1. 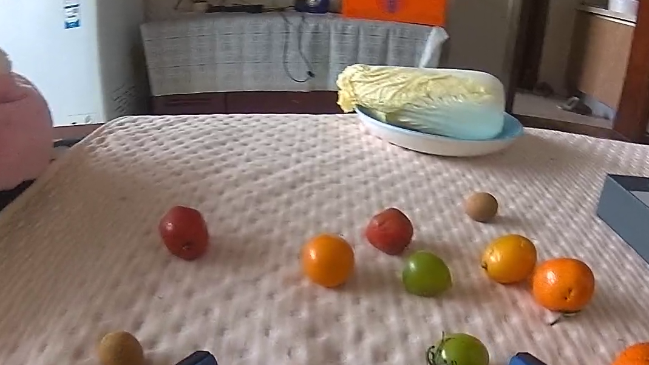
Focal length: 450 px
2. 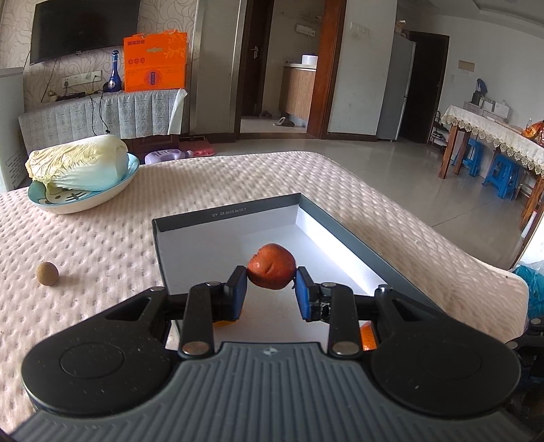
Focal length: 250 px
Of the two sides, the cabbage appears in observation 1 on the right.
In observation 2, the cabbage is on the left.
